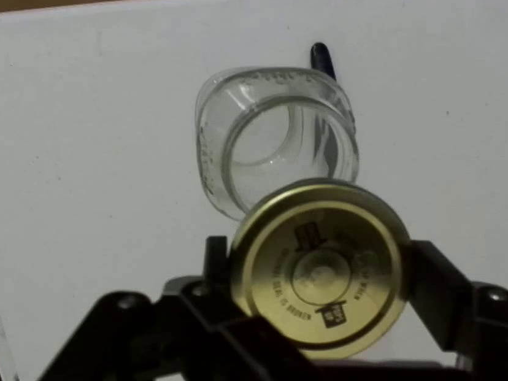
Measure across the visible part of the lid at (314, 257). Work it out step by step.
Actual size ≈ 6.4 cm
Edge pixels: (250, 211), (398, 316)
Size in pixels = sqrt((398 - 250)^2 + (316 - 211)^2) = 181 px
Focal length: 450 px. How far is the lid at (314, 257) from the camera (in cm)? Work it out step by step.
Distance from the camera = focal length * actual size / size in pixels = 450 * 6.4 / 181 = 15.9 cm
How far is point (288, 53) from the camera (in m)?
0.348
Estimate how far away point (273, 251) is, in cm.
15.2
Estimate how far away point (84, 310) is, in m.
0.399
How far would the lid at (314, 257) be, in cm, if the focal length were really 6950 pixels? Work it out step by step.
Distance from the camera = focal length * actual size / size in pixels = 6950 * 6.4 / 181 = 245.7 cm
